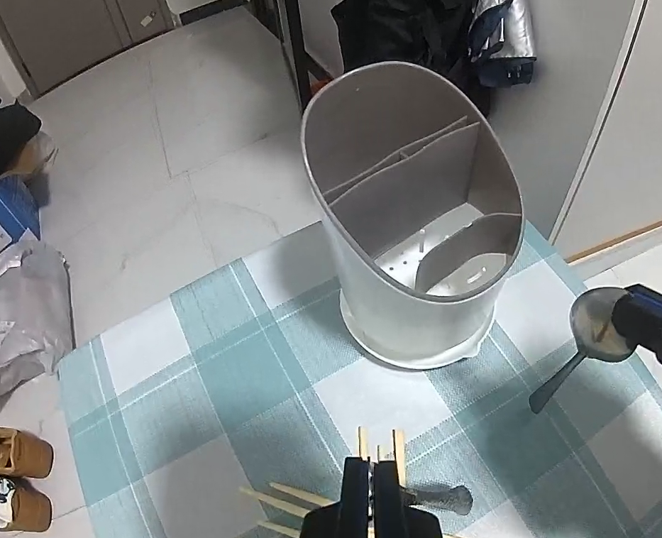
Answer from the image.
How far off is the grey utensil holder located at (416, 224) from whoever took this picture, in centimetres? About 27.0 cm from the camera.
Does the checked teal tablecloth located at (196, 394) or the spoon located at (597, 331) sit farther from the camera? I think the checked teal tablecloth.
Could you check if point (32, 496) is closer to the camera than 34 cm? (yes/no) No
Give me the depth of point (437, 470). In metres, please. Roughly 0.263 m.
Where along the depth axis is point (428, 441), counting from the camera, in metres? That's 0.275 m.
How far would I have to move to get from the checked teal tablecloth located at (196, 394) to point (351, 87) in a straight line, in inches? Straight line: 9.5 in.
